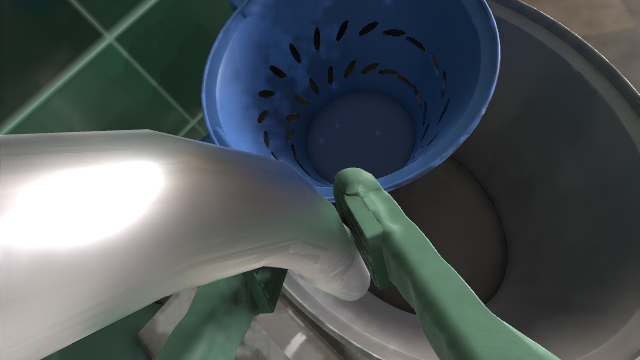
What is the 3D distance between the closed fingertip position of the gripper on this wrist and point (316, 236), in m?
0.061

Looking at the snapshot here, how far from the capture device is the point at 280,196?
0.057m

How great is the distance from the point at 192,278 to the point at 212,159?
1.6 centimetres

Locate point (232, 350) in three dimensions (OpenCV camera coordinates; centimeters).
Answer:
(-2.4, 4.7, 9.1)

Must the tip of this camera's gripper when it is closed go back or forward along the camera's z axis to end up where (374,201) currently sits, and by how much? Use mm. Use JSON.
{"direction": "back", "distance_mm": 25}

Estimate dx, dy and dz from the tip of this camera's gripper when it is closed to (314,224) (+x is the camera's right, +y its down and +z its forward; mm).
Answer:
(1, -3, -65)

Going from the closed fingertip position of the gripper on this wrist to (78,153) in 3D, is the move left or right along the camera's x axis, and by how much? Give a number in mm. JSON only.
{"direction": "left", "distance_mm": 22}

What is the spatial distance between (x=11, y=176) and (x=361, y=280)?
0.145 m

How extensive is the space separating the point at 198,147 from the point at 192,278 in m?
0.017

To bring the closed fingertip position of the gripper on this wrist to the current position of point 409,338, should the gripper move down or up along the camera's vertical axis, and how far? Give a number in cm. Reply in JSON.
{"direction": "down", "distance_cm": 10.9}

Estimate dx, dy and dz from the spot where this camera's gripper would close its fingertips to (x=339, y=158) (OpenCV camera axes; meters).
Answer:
(0.023, -0.036, 0.230)

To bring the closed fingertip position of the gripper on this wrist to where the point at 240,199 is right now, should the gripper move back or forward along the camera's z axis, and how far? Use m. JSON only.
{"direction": "back", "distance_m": 0.088}

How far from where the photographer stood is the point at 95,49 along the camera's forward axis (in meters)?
0.315

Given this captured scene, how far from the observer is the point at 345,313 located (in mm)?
238

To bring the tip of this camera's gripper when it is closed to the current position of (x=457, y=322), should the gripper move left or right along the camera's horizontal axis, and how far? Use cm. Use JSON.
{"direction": "right", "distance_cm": 2.9}

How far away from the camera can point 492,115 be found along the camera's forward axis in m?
0.355

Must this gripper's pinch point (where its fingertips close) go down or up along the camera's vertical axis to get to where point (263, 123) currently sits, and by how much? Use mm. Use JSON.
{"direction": "up", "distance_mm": 66}

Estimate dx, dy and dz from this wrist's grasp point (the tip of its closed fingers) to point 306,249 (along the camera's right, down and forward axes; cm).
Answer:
(-0.1, 0.3, -6.2)

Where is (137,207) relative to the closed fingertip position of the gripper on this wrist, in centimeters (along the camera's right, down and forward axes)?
(-1.7, -1.0, -10.2)

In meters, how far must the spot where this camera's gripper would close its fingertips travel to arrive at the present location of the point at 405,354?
0.127
